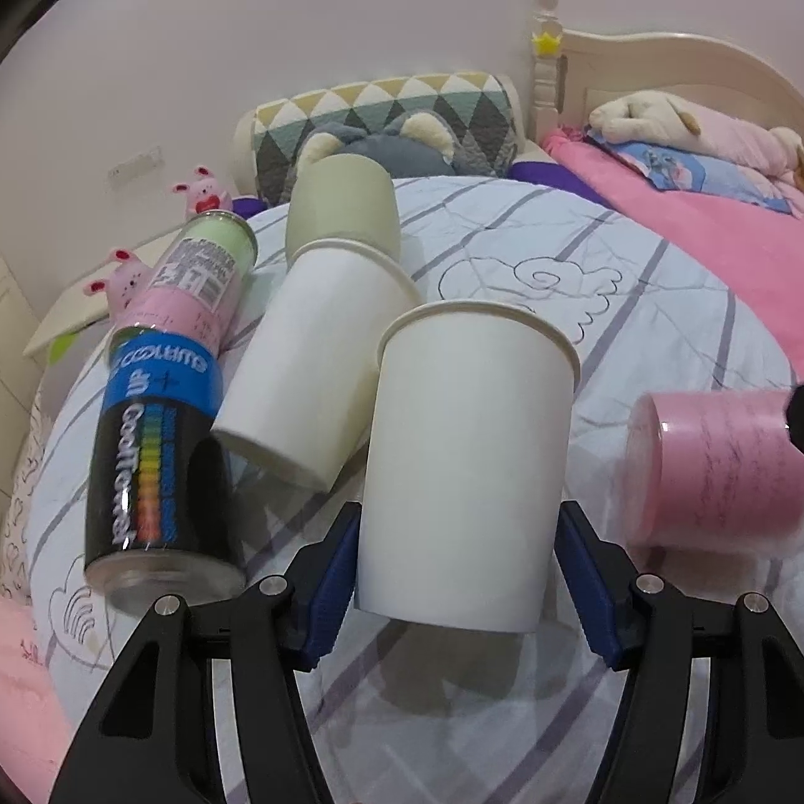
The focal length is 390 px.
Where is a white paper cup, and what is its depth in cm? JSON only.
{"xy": [474, 398], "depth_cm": 9.4}
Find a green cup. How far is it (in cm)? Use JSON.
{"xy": [343, 195], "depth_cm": 19.2}
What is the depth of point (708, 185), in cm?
72.2
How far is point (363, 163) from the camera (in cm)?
21.1
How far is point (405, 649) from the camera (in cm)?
11.2
